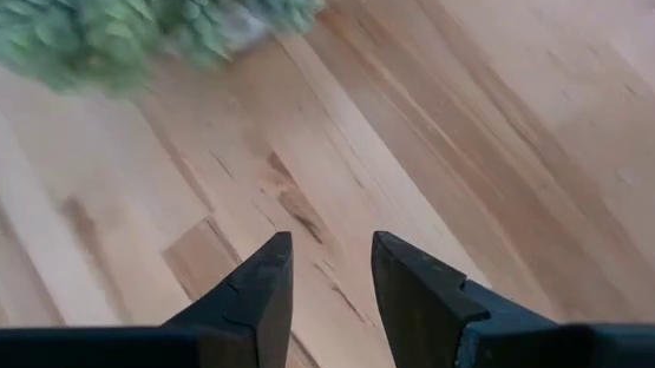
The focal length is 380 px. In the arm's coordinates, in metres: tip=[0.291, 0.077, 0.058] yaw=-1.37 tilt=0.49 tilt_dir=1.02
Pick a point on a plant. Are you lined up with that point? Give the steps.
Plant: at (72, 26)
Going straight down, the gripper lands at: (379, 218)
Error right in the image ≈ -0.058 m
Error up in the image ≈ 0.058 m
Image right, in the arm's axes = (cos(yaw), sin(yaw)) = (cos(-1.37), sin(-1.37)) = (0.199, -0.980)
Image up, in the arm's axes = (-sin(yaw), cos(yaw)) = (0.980, 0.199)
Move = error right · image right + error up · image up = -0.058 · (0.199, -0.980) + 0.058 · (0.980, 0.199) = (0.045, 0.068) m
New position = tip + move = (0.291, 0.077) + (0.045, 0.068) = (0.336, 0.145) m
Distance to move = √(0.045² + 0.068²) = 0.082 m
Lined up (within 0.02 m)? 0.082 ≥ 0.02, so no
